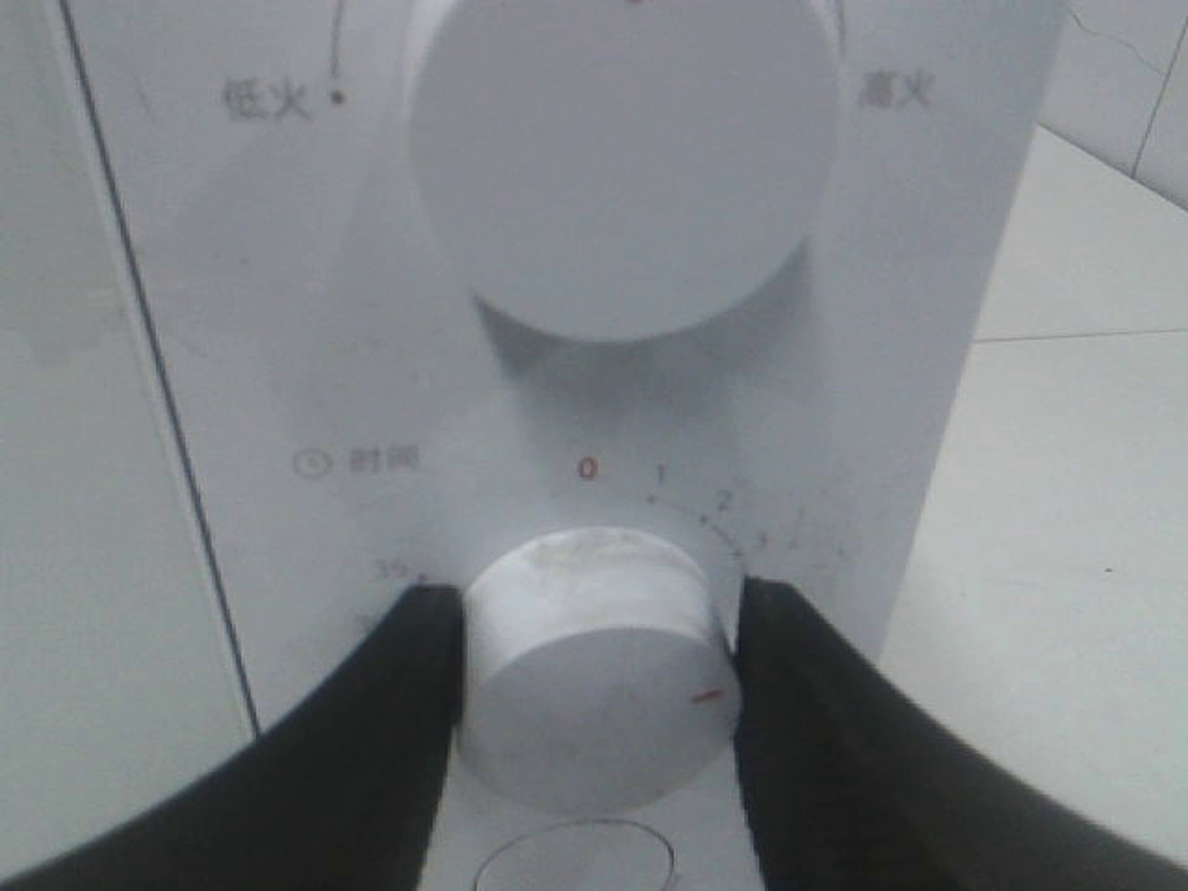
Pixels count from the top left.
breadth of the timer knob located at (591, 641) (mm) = 33
